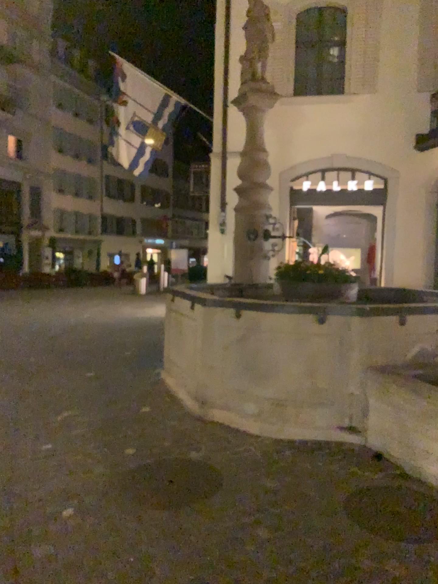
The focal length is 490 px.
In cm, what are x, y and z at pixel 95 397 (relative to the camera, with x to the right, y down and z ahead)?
(-123, 112, 492)

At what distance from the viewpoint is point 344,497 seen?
3.07m

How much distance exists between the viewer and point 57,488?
326cm

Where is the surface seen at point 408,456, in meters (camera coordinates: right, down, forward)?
(1.33, 1.19, 3.42)

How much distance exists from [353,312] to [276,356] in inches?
28.7

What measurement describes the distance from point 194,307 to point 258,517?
2180mm

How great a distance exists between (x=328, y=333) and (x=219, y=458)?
1.32 meters

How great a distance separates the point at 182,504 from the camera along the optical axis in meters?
3.01

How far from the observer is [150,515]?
114 inches

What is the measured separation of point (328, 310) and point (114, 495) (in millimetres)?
2119

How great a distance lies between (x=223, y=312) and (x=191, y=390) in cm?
83

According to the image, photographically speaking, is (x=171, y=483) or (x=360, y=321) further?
(x=360, y=321)

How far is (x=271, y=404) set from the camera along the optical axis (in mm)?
4129

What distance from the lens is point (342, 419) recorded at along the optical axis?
400 centimetres

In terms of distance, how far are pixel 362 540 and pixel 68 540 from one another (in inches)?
62.8

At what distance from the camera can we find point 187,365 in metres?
4.68

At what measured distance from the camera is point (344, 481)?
327 cm

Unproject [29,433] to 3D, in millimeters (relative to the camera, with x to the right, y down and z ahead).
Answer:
(-1594, 1251, 4152)

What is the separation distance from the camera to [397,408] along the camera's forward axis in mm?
3496
